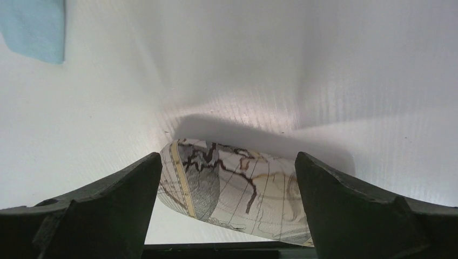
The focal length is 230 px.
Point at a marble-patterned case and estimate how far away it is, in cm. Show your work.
Location: (228, 185)
Opposite edges: (229, 228), (248, 150)
Span in pixels = √((248 − 229)² + (228 − 150)²) = 80 px
Physical span ≈ 5.7 cm
Depth = focal length × physical span / span in pixels = 230 × 5.7 / 80 = 16.4 cm
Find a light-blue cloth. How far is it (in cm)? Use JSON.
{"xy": [32, 18], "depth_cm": 14.4}
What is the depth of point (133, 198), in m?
0.105
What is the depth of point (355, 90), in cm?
14.6
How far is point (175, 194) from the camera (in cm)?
16.1
